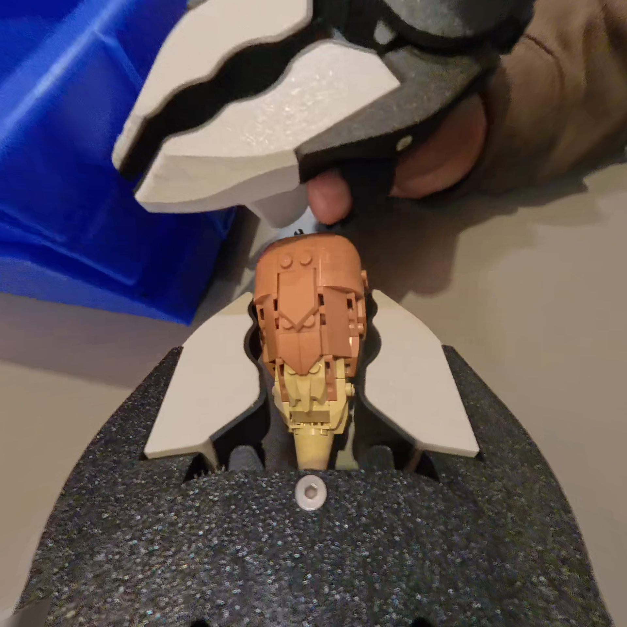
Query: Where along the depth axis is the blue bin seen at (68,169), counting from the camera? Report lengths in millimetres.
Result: The depth is 79 mm.
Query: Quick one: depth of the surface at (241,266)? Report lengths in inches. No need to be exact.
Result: About 8 in.
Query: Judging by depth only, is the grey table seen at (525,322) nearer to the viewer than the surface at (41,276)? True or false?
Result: False
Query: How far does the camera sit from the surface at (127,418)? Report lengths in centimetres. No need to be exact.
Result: I'd say 7 cm.
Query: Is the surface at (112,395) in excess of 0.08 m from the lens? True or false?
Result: True
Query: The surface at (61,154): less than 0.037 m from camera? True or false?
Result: False
